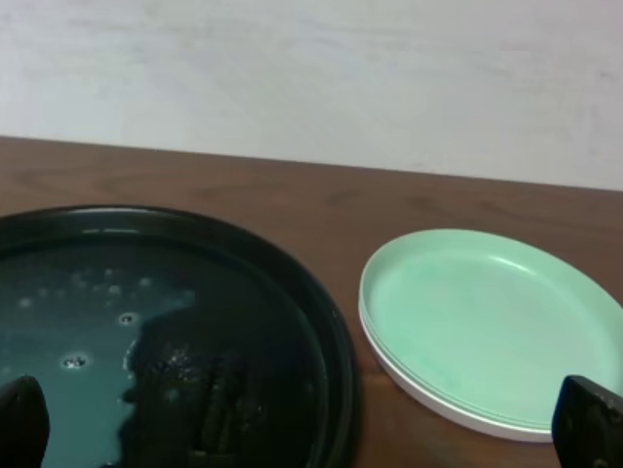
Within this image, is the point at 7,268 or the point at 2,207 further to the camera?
the point at 2,207

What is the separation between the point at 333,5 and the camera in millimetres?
526

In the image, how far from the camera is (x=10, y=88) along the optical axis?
58.6cm

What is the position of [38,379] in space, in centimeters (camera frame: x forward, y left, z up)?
(29.9, 16.2, -8.7)

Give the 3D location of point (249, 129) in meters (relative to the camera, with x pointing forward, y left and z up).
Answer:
(0.597, 0.072, 0.122)

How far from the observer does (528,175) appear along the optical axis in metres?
0.607

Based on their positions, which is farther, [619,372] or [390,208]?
[390,208]

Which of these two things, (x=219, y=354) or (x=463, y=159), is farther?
(x=463, y=159)

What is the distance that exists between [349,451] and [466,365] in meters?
0.115

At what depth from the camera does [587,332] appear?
14.68 inches

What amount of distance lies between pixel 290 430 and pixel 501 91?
43.8cm

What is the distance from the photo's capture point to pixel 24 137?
0.617 m

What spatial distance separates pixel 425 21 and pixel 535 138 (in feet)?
0.599

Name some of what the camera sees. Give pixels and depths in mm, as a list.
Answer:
- plates (504, 322): 380 mm

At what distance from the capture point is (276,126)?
1.950ft

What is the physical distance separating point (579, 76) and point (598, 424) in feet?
1.825

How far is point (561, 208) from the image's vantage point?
1.849 ft

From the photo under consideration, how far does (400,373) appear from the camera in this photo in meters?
0.318
